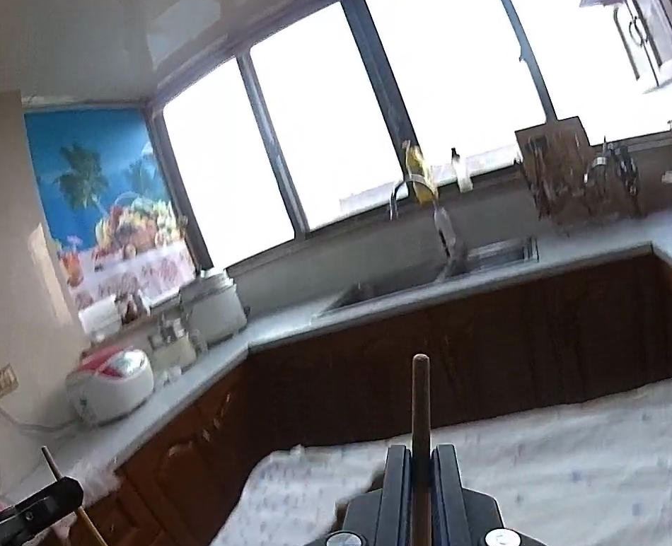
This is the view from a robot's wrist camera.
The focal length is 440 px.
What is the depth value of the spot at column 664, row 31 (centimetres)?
Estimated at 90.5 cm.
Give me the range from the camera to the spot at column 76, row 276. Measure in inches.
Around 69.3 in.
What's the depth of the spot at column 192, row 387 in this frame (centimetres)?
It's roughly 136.9 cm from the lens.
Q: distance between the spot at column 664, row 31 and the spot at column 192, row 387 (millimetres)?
approx 1903 mm
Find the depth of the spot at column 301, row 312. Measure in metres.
About 1.839 m from the camera.
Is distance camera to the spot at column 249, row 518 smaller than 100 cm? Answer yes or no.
Yes
